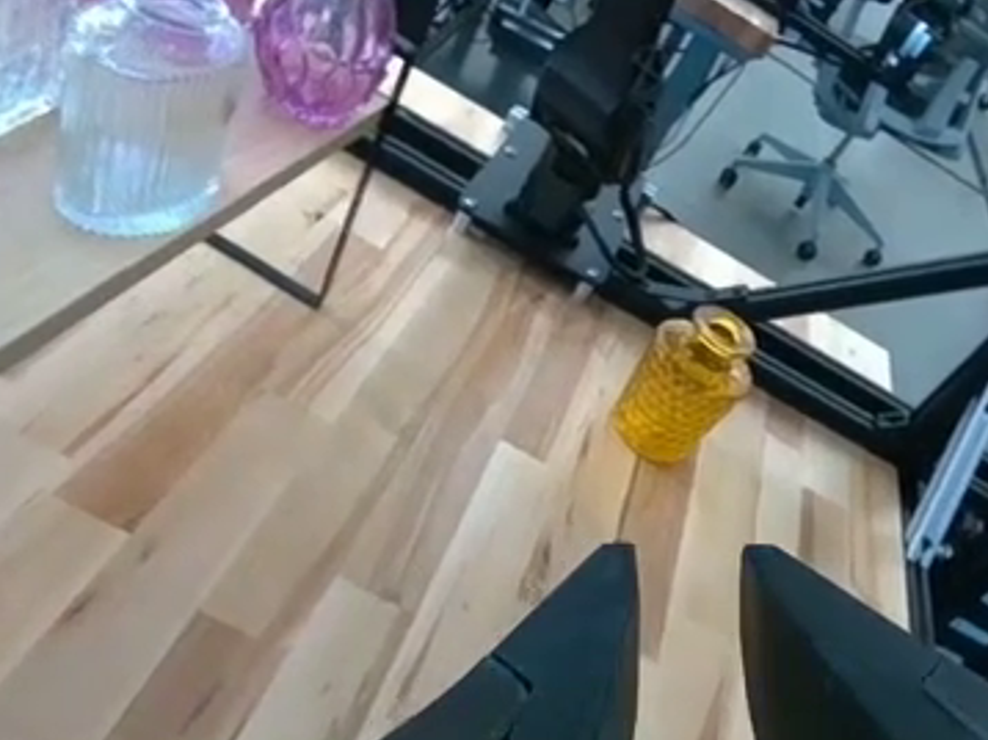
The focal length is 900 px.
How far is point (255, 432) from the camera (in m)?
0.47
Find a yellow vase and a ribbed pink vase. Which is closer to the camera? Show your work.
Yellow vase: pixel (688, 382), depth: about 57.9 cm
Ribbed pink vase: pixel (327, 23), depth: about 38.7 cm
Depths: 38.7 < 57.9
Closer to the camera: ribbed pink vase
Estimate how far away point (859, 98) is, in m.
2.90
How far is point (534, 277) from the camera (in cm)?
69.7
